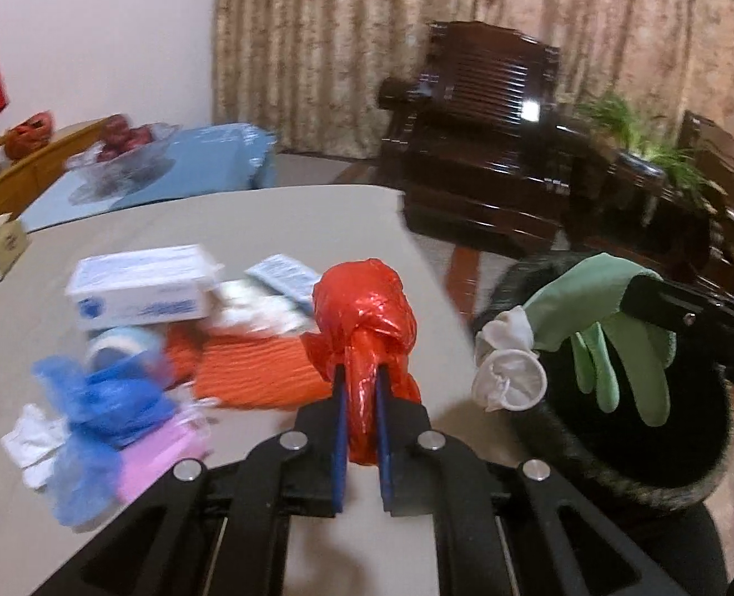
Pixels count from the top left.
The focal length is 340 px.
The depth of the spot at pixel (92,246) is 37.9 cm.
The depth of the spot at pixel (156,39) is 131.6 cm.
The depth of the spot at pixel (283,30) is 166.7 cm.
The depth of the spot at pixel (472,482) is 6.3 cm.
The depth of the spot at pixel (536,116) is 141.4 cm.
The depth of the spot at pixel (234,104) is 207.5 cm.
